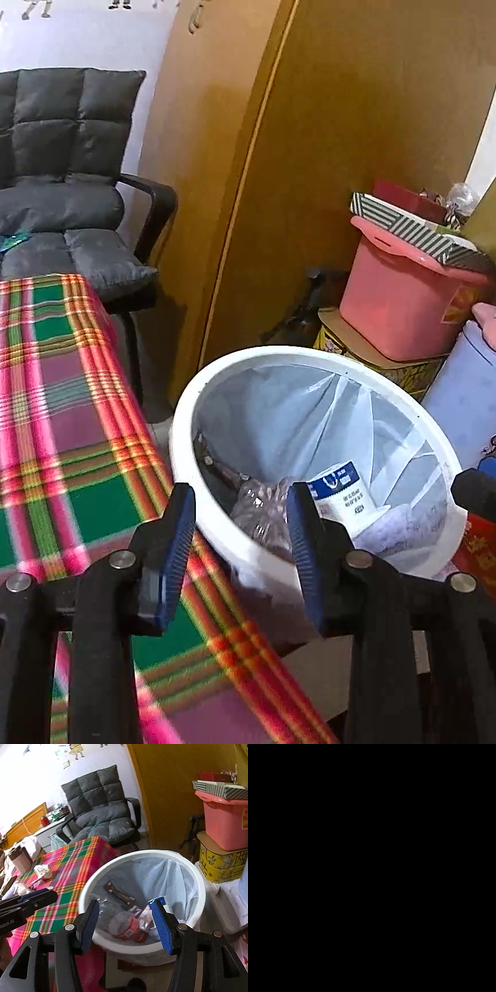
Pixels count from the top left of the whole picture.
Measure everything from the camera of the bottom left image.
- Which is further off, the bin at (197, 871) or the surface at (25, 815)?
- the surface at (25, 815)
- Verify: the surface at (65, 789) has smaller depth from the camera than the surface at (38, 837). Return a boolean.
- true
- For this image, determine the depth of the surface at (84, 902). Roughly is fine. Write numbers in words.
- twenty-three centimetres
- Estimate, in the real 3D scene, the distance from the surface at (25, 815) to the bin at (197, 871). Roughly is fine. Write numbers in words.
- two hundred centimetres
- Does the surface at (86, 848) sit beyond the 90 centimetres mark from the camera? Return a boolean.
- false
